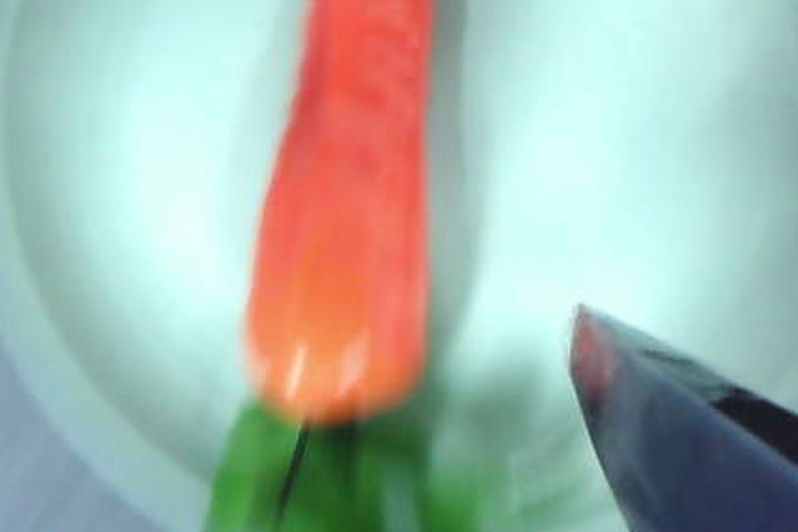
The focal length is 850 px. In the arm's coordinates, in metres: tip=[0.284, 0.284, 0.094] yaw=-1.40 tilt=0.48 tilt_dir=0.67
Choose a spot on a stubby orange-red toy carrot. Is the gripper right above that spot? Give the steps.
Stubby orange-red toy carrot: at (334, 323)
Going straight down, the gripper lands at: (329, 299)
Gap right in the image ≈ 0.001 m
Gap up in the image ≈ -0.005 m
Image right, in the arm's axes = (cos(yaw), sin(yaw)) = (cos(-1.40), sin(-1.40)) = (0.170, -0.985)
Image up, in the arm's axes = (-sin(yaw), cos(yaw)) = (0.985, 0.170)
Move = gap right × image right + gap up × image up = 0.001 × (0.170, -0.985) + (-0.005) × (0.985, 0.170) = (-0.005, -0.002) m
Target = tip + move = (0.284, 0.284) + (-0.005, -0.002) = (0.279, 0.282) m
Distance to move = √((-0.005)² + (-0.002)²) = 0.005 m
Lined up (within 0.02 m)? 0.005 < 0.02, so yes
